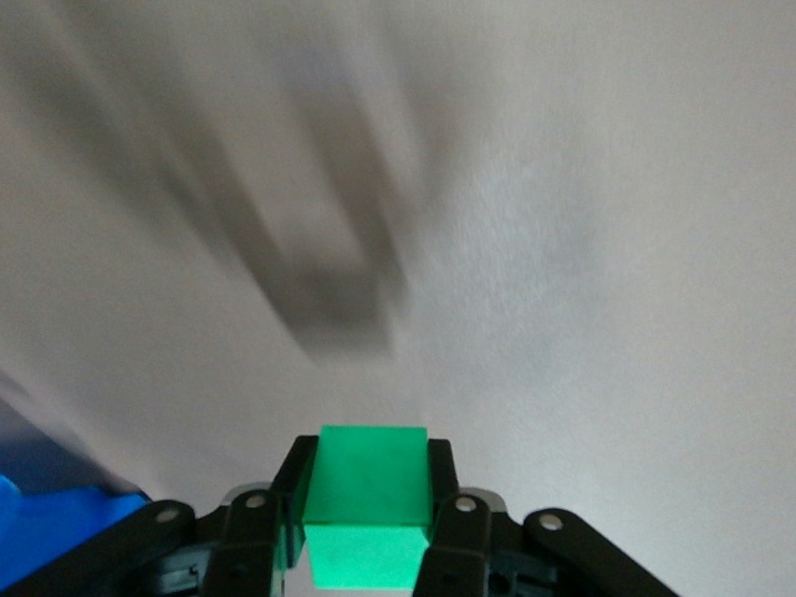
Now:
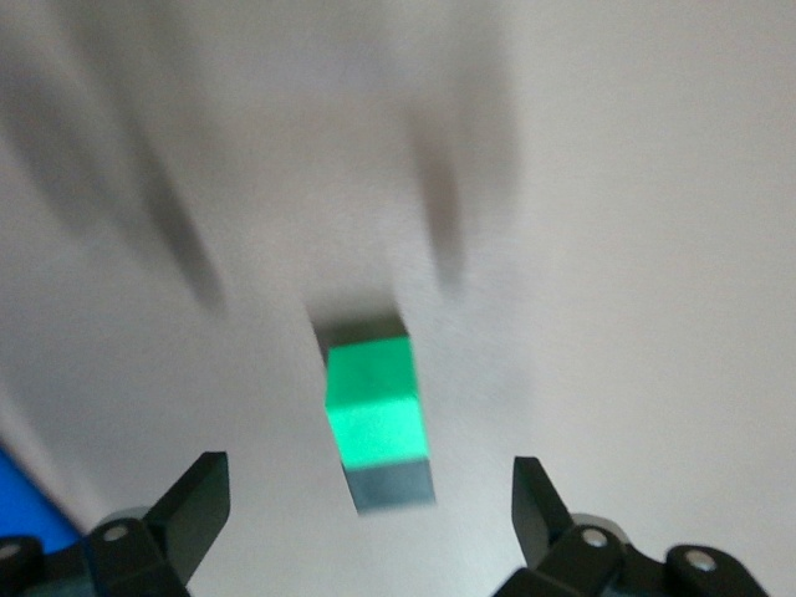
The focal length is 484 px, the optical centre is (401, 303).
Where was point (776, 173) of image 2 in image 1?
[738, 452]
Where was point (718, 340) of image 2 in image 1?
[716, 526]
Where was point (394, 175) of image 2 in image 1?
[472, 472]
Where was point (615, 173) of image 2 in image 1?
[620, 460]
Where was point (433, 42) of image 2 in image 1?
[493, 421]
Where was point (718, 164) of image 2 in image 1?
[694, 452]
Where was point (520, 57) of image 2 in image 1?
[549, 422]
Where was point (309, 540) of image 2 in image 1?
out of view
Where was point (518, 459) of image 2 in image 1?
on the gripper
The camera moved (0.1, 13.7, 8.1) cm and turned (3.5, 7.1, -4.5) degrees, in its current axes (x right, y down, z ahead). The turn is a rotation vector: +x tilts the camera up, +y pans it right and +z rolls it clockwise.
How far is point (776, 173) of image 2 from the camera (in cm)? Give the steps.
Match in image 1: (738, 452)
Lens distortion: small
Corrected for the turn = (738, 452) rotated by (-3.5, -7.1, 4.5) degrees = (649, 495)
Shift in y = 495 - 173 = 322 px
Pixels from centre = 495 - 303 = 192 px
Depth = (focal length * move down - pixels from centre * move ahead) / shift = (484 * 13.7 - 192 * 8.1) / 322 = (6630.8 - 1555.2) / 322 = 5075.6 / 322 = 15.8 cm
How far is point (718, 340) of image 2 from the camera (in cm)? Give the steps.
Match in image 1: (716, 526)
Lens distortion: small
Corrected for the turn = (716, 526) rotated by (-3.5, -7.1, 4.5) degrees = (626, 568)
Shift in y = 568 - 340 = 228 px
Pixels from centre = 568 - 303 = 265 px
Depth = (focal length * move down - pixels from centre * move ahead) / shift = (484 * 13.7 - 265 * 8.1) / 228 = (6630.8 - 2146.5) / 228 = 4484.3 / 228 = 19.7 cm
